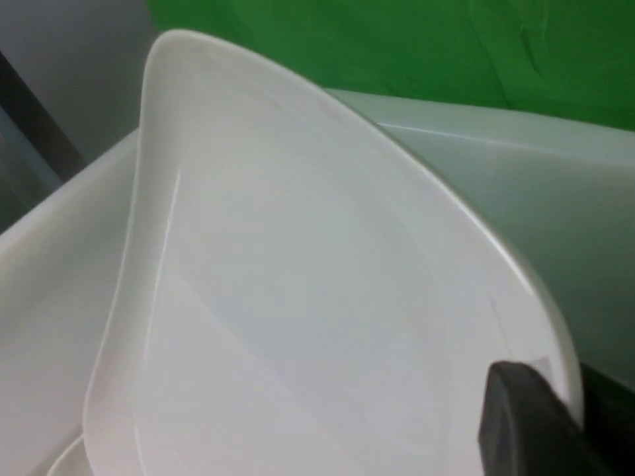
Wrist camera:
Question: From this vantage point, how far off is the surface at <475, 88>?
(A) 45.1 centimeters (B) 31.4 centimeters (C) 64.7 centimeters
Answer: (B)

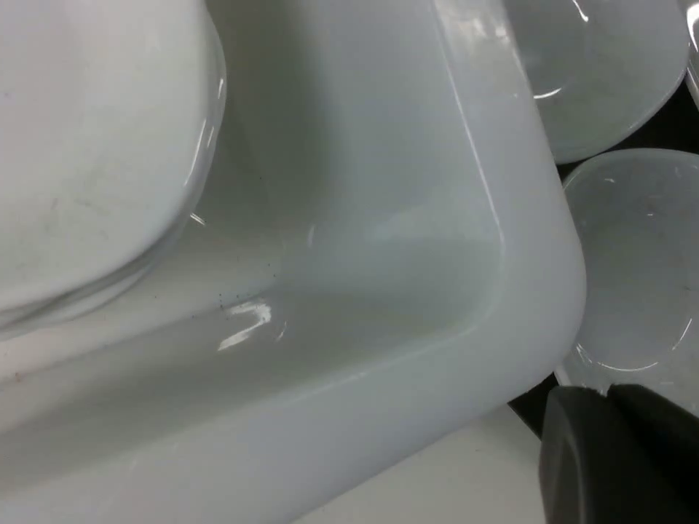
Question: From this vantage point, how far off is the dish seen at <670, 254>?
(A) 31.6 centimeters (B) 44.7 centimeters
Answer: (A)

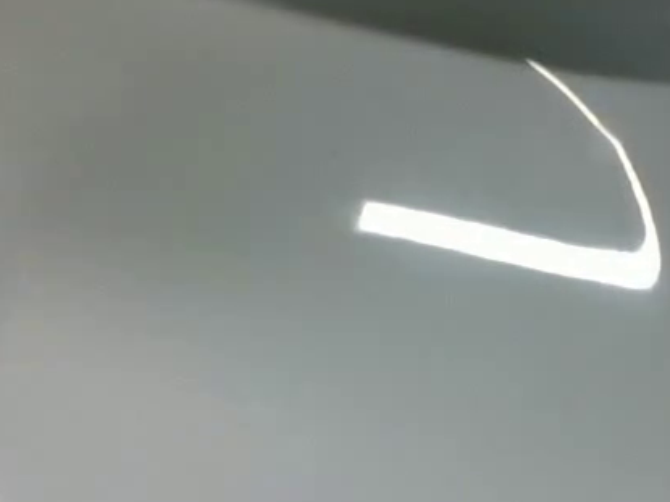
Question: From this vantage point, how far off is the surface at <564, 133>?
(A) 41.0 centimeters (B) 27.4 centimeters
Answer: (A)

